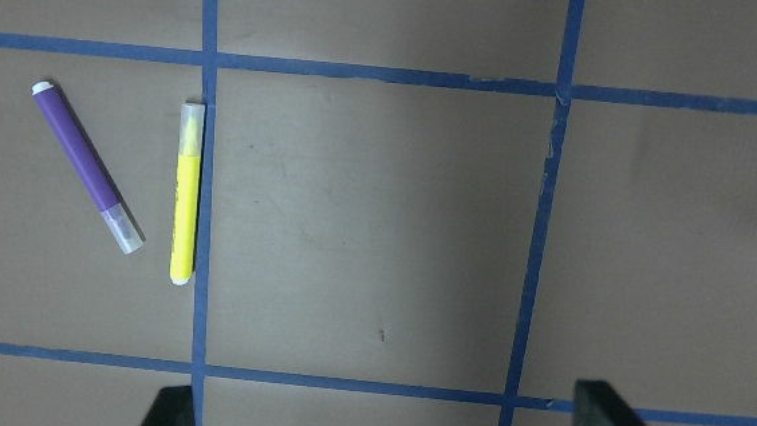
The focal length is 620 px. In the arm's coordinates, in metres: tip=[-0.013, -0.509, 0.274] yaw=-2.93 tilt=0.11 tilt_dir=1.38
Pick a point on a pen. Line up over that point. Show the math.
Pen: at (47, 94)
Going straight down, the gripper lands at: (368, 171)
Offset right in the picture ≈ -0.220 m
Offset up in the picture ≈ 0.058 m
Picture right, in the arm's axes = (cos(yaw), sin(yaw)) = (cos(-2.93), sin(-2.93)) = (-0.978, -0.210)
Picture up, in the arm's axes = (-sin(yaw), cos(yaw)) = (0.210, -0.978)
Move = offset right × picture right + offset up × picture up = -0.220 × (-0.978, -0.210) + 0.058 × (0.210, -0.978) = (0.227, -0.011) m
Goal = tip + move = (-0.013, -0.509) + (0.227, -0.011) = (0.214, -0.520) m
Length of the move = √(0.227² + (-0.011)²) = 0.227 m
Lined up already (within 0.02 m)? 0.227 ≥ 0.02, so no
